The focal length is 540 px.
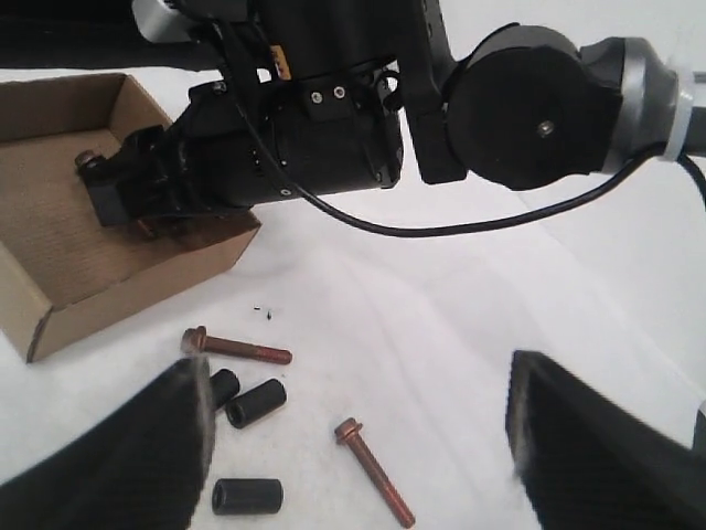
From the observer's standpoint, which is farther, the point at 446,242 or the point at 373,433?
the point at 446,242

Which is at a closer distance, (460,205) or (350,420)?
(350,420)

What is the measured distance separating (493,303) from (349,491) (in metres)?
0.275

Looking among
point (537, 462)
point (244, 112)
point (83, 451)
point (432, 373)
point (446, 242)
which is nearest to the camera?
point (83, 451)

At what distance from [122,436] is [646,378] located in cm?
65.5

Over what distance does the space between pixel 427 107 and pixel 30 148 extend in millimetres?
275

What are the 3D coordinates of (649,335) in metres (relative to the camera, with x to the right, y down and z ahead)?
(0.360, 0.114, 0.670)

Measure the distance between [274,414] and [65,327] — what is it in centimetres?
13.1

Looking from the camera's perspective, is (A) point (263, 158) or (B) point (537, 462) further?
(A) point (263, 158)

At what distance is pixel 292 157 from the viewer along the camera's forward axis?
267 millimetres

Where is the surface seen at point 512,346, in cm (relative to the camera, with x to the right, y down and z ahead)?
(15.1, 10.0, 52.0)

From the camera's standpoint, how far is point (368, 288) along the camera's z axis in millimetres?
463

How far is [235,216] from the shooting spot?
1.209 feet

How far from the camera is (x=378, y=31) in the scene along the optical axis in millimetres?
225

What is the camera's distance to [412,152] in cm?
66.3

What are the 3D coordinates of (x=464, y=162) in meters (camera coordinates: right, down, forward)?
(0.051, -0.036, 0.248)

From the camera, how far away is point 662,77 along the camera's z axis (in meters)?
0.227

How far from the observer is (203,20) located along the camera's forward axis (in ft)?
0.785

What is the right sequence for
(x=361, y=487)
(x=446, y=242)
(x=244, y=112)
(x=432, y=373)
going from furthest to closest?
(x=446, y=242), (x=432, y=373), (x=361, y=487), (x=244, y=112)

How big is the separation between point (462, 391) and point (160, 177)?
289 mm

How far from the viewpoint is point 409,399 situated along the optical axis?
16.08 inches

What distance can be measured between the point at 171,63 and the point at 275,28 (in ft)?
1.073

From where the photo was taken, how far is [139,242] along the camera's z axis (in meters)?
0.364
